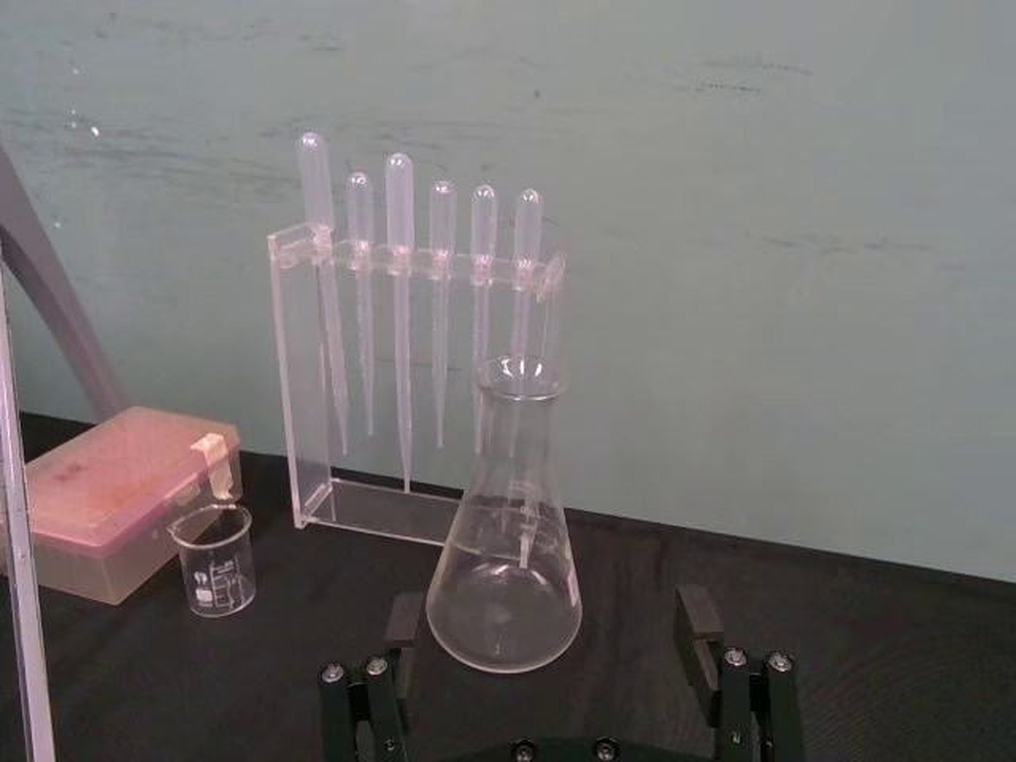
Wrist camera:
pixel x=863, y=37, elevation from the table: 13 inches
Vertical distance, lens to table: 11 inches
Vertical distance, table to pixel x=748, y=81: 11 inches
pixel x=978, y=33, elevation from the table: 13 inches
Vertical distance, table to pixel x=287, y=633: 0 inches
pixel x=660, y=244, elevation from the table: 5 inches
